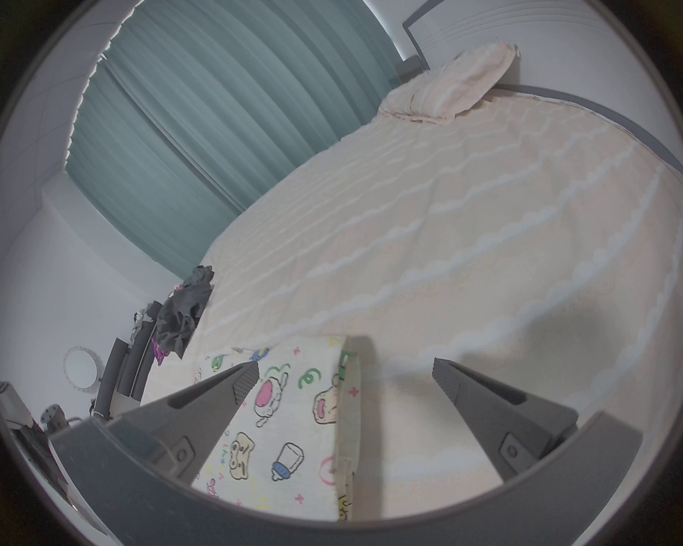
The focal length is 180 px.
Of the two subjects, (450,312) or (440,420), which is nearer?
(440,420)

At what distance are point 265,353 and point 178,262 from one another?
264.2 cm

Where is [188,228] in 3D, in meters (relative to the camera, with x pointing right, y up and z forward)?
(-1.617, 0.475, 1.576)

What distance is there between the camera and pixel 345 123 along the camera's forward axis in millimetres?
1102

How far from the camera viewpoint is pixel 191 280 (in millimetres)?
692

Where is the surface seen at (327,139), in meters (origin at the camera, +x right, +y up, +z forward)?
(-0.101, 0.992, 1.175)

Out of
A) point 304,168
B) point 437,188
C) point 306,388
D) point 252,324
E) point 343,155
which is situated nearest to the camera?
point 306,388

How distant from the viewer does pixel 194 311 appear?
17.50 inches

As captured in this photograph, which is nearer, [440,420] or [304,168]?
[440,420]

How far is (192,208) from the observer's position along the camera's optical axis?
4.696 ft

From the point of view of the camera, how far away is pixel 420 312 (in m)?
0.15

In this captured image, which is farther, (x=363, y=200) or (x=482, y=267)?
(x=363, y=200)

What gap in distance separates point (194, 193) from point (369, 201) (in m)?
1.82

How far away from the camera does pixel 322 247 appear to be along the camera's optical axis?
304 mm

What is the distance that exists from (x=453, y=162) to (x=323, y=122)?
4.149ft

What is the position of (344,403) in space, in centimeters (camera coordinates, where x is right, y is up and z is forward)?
(0.3, -9.4, 11.6)

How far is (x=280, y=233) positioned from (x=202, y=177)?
57.93 inches

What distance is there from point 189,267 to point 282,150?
1907mm

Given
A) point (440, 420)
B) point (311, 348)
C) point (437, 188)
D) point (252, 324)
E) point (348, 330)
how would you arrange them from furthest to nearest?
point (252, 324)
point (437, 188)
point (348, 330)
point (311, 348)
point (440, 420)

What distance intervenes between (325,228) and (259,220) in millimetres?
517

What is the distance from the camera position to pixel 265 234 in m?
0.55

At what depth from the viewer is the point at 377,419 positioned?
0.12 m

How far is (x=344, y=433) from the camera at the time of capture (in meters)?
0.10
